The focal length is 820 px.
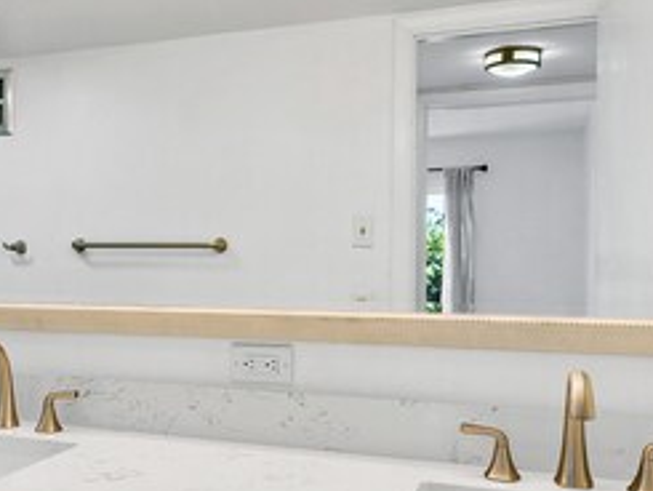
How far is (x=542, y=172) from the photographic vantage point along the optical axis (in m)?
1.61

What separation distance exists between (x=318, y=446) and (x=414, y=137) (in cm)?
62

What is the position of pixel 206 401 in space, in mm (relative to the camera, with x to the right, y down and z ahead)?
(-250, 322, 1661)

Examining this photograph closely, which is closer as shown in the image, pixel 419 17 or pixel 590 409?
pixel 590 409

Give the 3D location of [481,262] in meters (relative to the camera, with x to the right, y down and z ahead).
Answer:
(0.27, 0.03, 1.58)

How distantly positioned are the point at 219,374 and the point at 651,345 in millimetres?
779

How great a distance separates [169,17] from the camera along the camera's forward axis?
68.5 inches

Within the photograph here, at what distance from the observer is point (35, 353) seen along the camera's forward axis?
70.0 inches

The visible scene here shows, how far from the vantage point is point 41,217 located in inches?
70.0

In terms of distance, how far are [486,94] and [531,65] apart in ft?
0.29

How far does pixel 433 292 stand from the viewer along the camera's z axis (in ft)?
5.24

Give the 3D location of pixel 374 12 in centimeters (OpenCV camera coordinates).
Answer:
(8, -44, 165)

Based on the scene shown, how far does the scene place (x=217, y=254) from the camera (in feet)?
5.55

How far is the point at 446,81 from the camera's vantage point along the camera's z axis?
5.34 feet

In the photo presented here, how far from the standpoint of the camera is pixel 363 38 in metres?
1.65

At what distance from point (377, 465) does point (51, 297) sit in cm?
80

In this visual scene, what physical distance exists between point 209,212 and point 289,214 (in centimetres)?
17

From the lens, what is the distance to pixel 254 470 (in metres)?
1.43

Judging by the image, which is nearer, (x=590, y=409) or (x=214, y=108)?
(x=590, y=409)

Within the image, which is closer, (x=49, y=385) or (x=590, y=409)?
(x=590, y=409)

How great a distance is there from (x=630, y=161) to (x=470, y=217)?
28 cm
